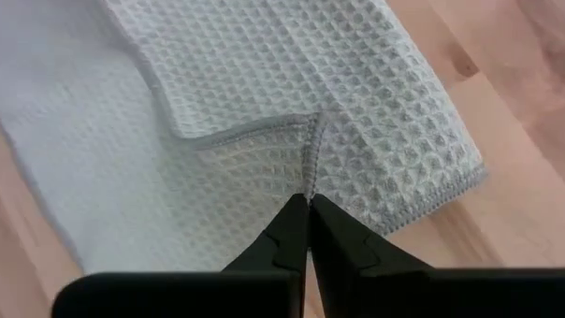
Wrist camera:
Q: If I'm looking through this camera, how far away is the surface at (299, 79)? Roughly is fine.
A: From where the picture was taken, the surface at (299, 79) is about 16 centimeters away.
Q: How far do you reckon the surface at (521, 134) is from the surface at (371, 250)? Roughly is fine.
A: Measured in 3D, the distance from the surface at (521, 134) to the surface at (371, 250) is 13 centimeters.
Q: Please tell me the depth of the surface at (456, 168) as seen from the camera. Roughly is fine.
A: The camera is separated from the surface at (456, 168) by 14 centimeters.
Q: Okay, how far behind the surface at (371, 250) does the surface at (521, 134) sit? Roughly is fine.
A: The surface at (521, 134) is farther from the camera than the surface at (371, 250) by 8 centimeters.
